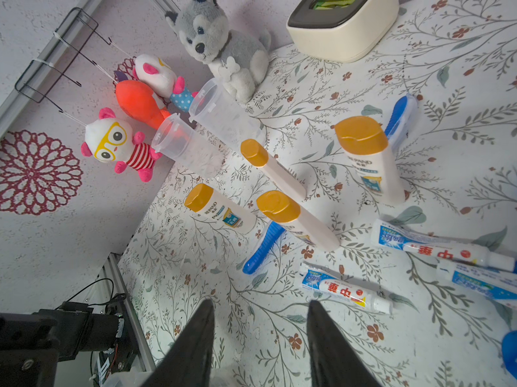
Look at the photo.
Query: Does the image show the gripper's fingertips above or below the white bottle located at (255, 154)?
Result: The gripper's fingertips appear below the white bottle located at (255, 154) in the image.
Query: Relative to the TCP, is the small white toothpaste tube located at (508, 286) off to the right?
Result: yep
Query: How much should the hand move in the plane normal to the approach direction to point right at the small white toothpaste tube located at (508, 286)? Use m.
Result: Shift 0.181 meters right and 0.043 meters down.
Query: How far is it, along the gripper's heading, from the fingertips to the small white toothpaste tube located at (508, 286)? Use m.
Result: Approx. 0.052 meters.
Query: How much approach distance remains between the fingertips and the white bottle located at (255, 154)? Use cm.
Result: It's 17.9 centimeters.
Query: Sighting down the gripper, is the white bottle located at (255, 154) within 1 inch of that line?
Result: yep
